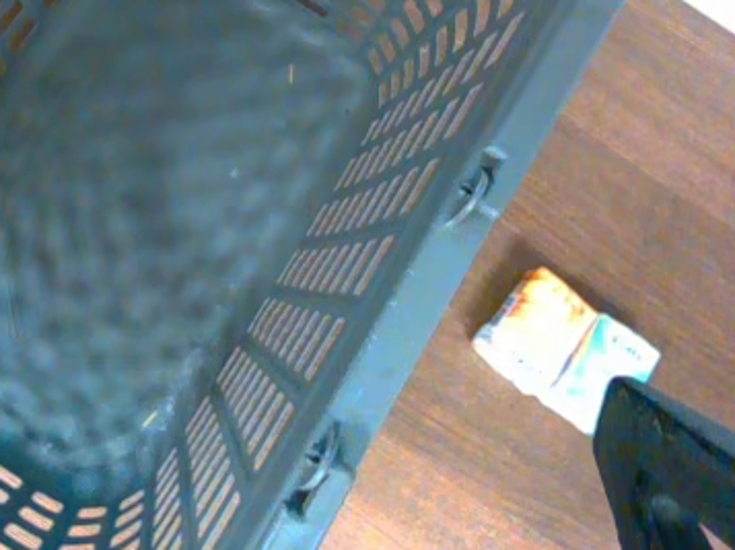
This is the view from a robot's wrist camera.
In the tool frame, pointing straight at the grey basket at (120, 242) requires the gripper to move down.
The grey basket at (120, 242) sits 15.0 inches from the gripper's fingertips.
